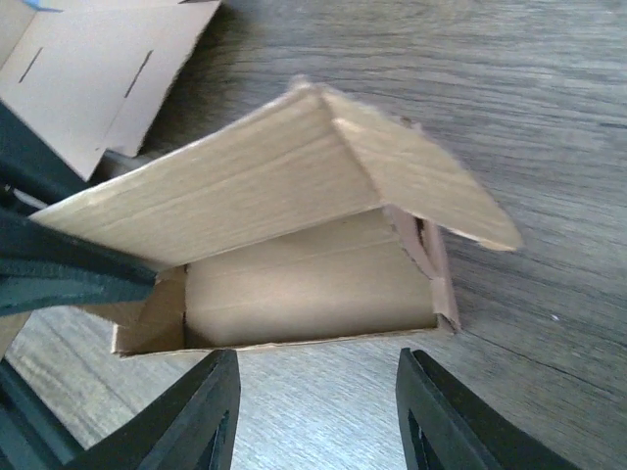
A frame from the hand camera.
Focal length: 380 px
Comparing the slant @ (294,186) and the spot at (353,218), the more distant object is the spot at (353,218).
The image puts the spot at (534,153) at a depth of 8 inches.
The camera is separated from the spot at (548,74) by 8 inches.
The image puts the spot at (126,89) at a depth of 16 inches.
